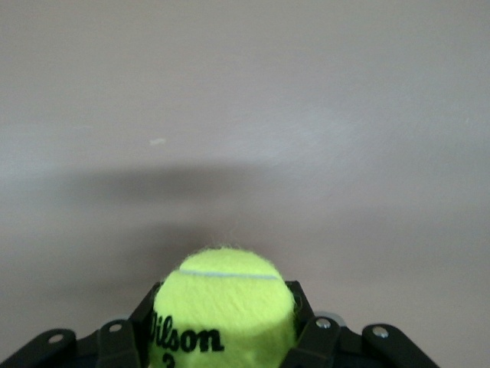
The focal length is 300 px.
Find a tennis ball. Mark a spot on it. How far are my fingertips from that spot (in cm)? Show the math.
Where the fingertips would meet: at (227, 293), depth ≈ 16.4 cm
Tennis ball: at (223, 308), depth ≈ 10.6 cm
Ahead = object depth − fingertip depth = 10.6 − 16.4 = -5.8 cm
Right of the fingertips ≈ 0.3 cm
Down from the fingertips ≈ -1.5 cm
Total distance = √(ahead² + right² + down²) = √((-5.8)² + 0.3² + (-1.5)²) = 6.0 cm
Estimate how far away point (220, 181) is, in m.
0.26
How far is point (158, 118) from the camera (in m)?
0.26
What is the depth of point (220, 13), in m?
0.25
